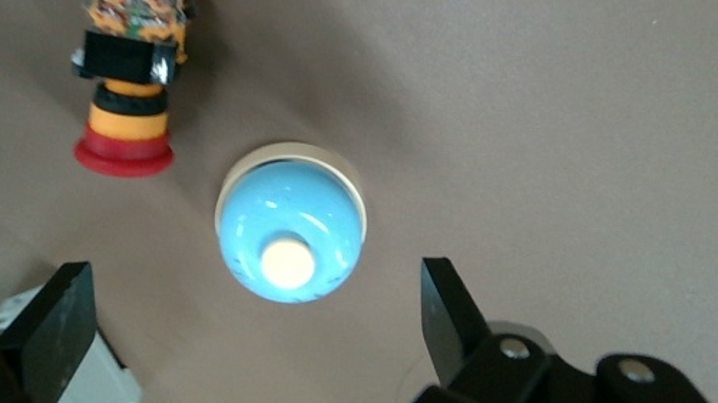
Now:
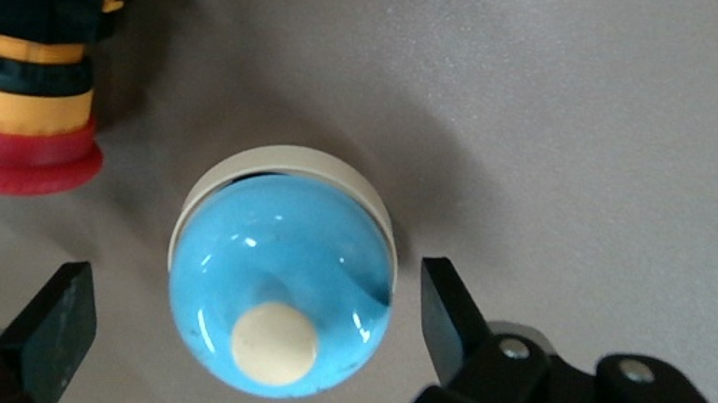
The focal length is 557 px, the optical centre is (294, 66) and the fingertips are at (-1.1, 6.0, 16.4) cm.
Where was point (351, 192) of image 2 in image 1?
[334, 172]
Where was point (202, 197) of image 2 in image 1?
[237, 177]
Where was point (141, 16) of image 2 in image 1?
[196, 63]
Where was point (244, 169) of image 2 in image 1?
[264, 159]
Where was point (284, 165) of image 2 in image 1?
[290, 155]
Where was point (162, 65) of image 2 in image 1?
[210, 93]
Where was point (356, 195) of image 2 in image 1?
[337, 173]
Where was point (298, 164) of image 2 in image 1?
[299, 154]
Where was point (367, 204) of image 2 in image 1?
[345, 178]
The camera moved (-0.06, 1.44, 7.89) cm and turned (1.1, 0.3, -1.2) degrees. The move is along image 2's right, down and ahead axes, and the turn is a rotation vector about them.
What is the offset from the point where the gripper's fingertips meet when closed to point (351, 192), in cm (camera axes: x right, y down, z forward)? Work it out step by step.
Match in image 1: (334, 172)
Lens distortion: small
Corrected for the turn = (334, 172) rotated by (-1.1, -0.3, 1.2) degrees = (329, 184)
Disparity in x = 329 - 351 = -22 px
Pixels from centre = 329 - 294 = 35 px
Depth = (focal length * move right - pixels from centre * move ahead) / disparity = (557 * (-0.06) - 35 * 7.89) / (-22) = (-33.42 - 276.15) / (-22) = -309.57 / (-22) = 14.1 cm
Right of the camera = (x - centre x) * depth / focal length = (351 - 294) * 14.1 / 557 = 1.4 cm
Down from the camera = (y - centre y) * depth / focal length = (192 - 66) * 14.1 / 557 = 3.2 cm
Offset = (right, down, depth) - fingertips = (1.4, 3.2, 14.1) - (-1.1, 6.0, 16.4) = (2.5, -2.8, -2.3) cm
Between the fingers? no
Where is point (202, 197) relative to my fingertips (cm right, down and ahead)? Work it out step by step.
Match in image 1: (237, 177)
Lens distortion: small
Corrected for the turn = (237, 177) rotated by (-1.1, -0.3, 1.2) degrees = (231, 187)
Disparity in x = 231 - 202 = 29 px
Pixels from centre = 231 - 294 = -63 px
Depth = (focal length * move right - pixels from centre * move ahead) / disparity = (557 * (-0.06) - (-63) * 7.89) / 29 = (-33.42 - (-497.07)) / 29 = 463.65 / 29 = 16.0 cm
Right of the camera = (x - centre x) * depth / focal length = (202 - 294) * 16.0 / 557 = -2.6 cm
Down from the camera = (y - centre y) * depth / focal length = (197 - 66) * 16.0 / 557 = 3.8 cm
Offset = (right, down, depth) - fingertips = (-2.6, 3.8, 16.0) - (-1.1, 6.0, 16.4) = (-1.5, -2.2, -0.4) cm
Between the fingers? no
